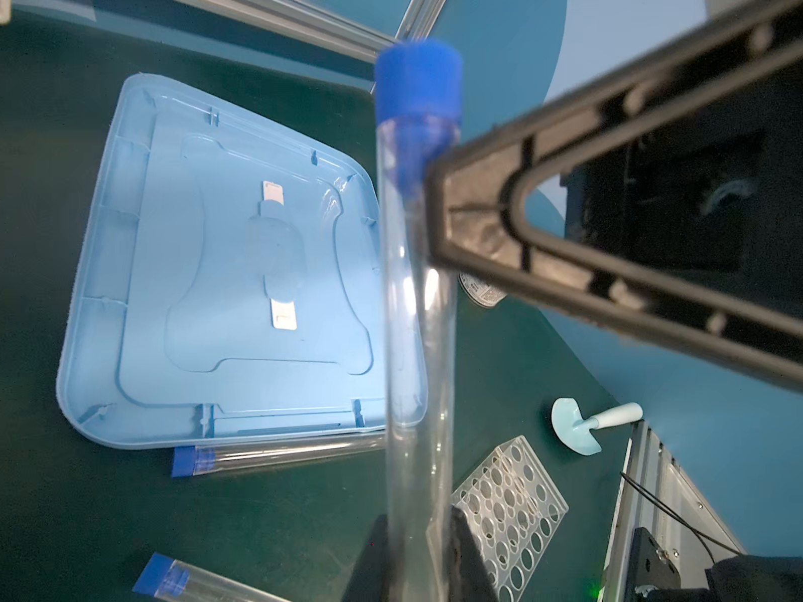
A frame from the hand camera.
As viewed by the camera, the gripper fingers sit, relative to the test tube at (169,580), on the right.
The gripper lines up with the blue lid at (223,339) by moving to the left.
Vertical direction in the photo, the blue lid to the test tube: down.
